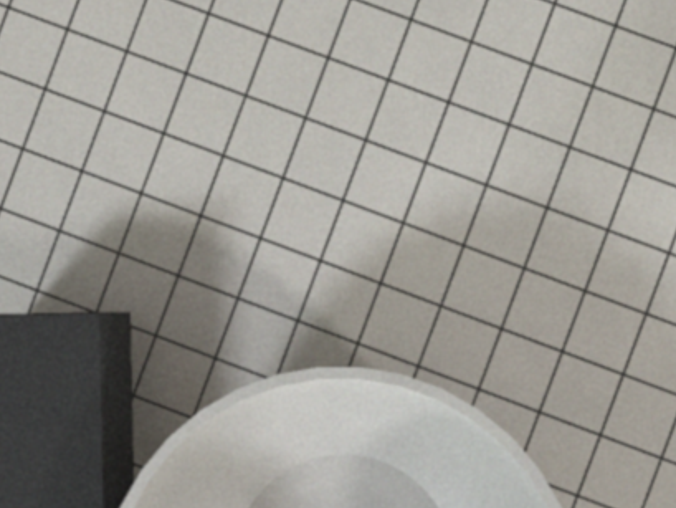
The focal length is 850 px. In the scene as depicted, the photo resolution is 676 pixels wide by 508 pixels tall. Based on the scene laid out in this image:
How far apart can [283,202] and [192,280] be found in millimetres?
36

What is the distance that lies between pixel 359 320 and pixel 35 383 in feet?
0.306

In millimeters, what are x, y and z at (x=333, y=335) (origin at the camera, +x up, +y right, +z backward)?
(-24, -1, -255)

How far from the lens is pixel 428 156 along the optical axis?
0.258 m

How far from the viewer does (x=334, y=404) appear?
23.4 cm

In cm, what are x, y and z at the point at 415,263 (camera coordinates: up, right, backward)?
(-0.3, 2.3, -25.6)

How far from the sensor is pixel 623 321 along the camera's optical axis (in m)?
0.253

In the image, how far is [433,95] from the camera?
0.851ft

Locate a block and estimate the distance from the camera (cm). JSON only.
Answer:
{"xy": [53, 474], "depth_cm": 22.6}

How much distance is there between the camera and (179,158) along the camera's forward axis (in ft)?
0.854

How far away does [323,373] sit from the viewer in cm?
21.3

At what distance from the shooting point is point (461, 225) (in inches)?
10.10

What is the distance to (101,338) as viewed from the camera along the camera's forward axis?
22.8 centimetres
